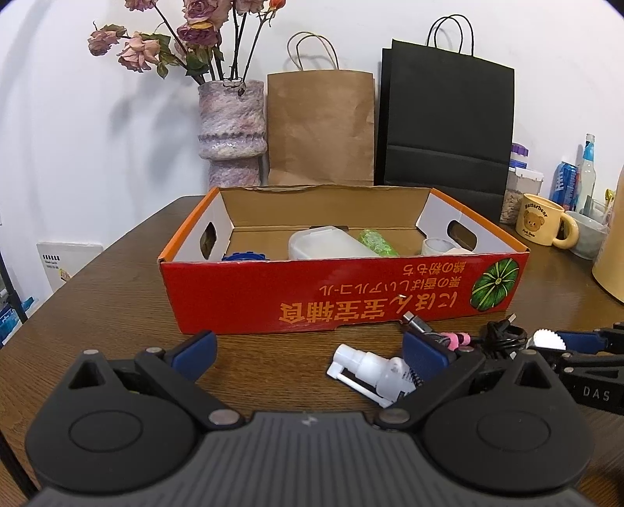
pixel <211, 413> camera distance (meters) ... 0.059
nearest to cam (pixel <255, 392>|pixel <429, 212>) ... pixel <255, 392>
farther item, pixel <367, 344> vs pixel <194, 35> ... pixel <194, 35>
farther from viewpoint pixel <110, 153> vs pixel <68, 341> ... pixel <110, 153>
